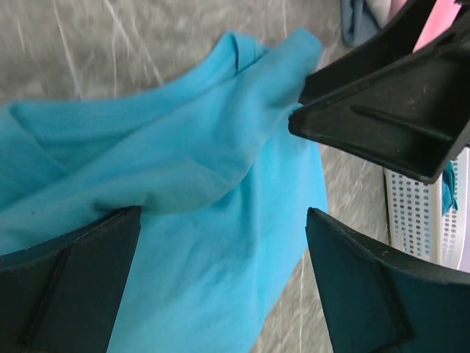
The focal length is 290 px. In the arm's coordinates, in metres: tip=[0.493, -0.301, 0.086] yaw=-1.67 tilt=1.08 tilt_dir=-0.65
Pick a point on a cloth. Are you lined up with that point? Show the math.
Cloth: at (200, 150)
Where the gripper would land if lowered straight down: (179, 205)
Error right in the picture: about 0.020 m
Error up in the picture: about 0.035 m
Picture right, in the arm's axes = (cos(yaw), sin(yaw)) = (cos(-1.67), sin(-1.67)) = (-0.099, -0.995)
Picture up, in the arm's axes = (-sin(yaw), cos(yaw)) = (0.995, -0.099)
Move = error right * picture right + error up * picture up = 0.020 * (-0.099, -0.995) + 0.035 * (0.995, -0.099) = (0.033, -0.023) m
New position = tip + move = (0.493, -0.301) + (0.033, -0.023) = (0.526, -0.324) m
Distance to move = sqrt(0.033^2 + (-0.023)^2) = 0.040 m
Lined up (within 0.02 m)? 0.040 >= 0.02, so no
